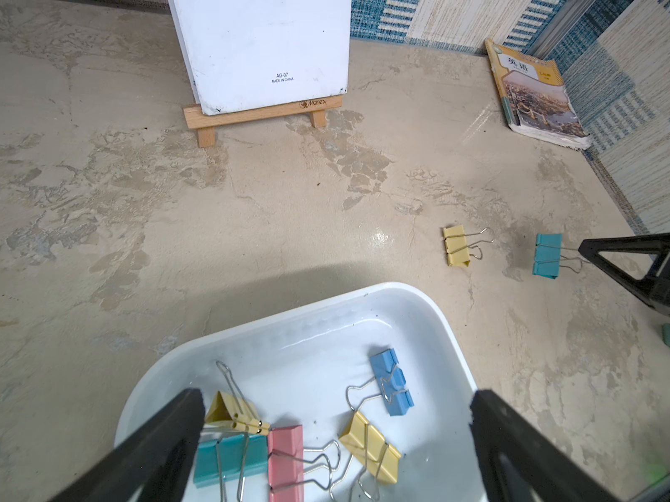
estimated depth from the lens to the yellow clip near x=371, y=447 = 0.235 meters
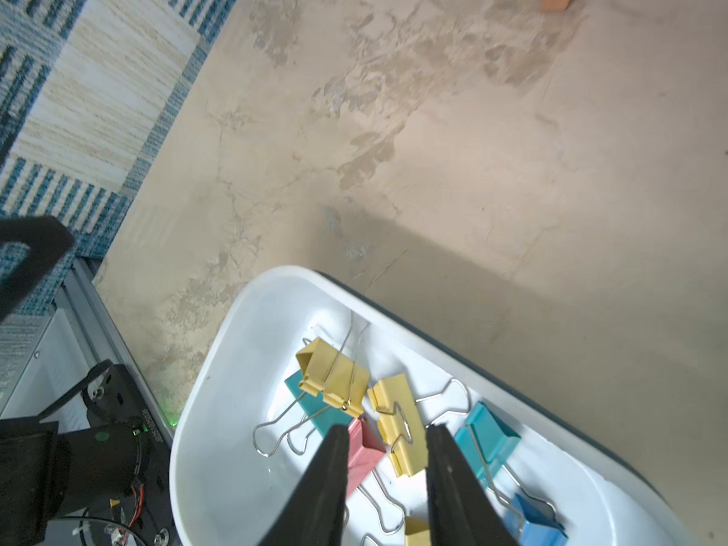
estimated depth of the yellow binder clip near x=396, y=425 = 0.185 meters
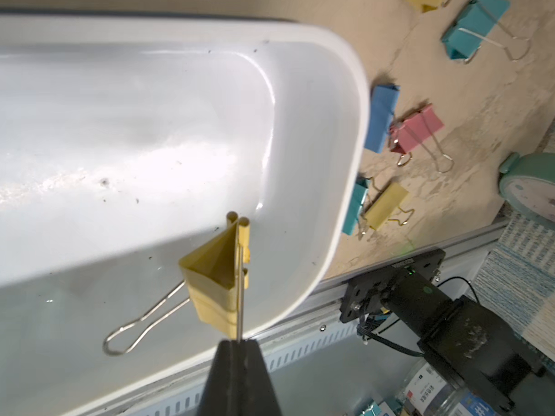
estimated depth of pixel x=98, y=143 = 0.144 meters
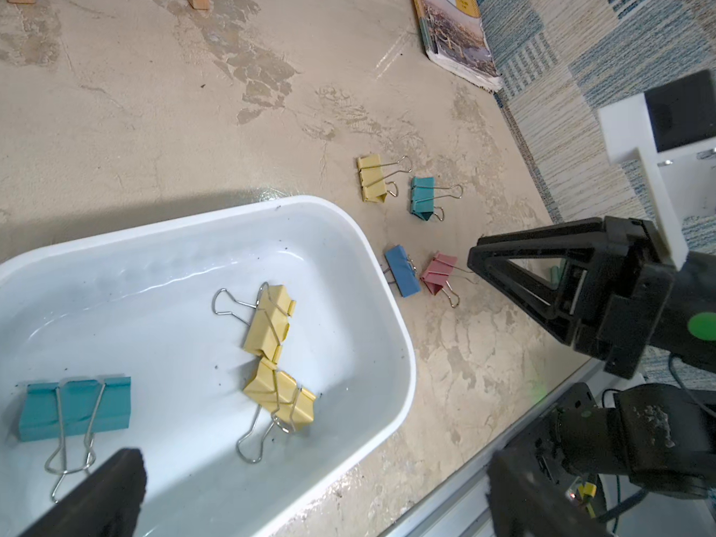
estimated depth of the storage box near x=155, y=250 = 0.200 meters
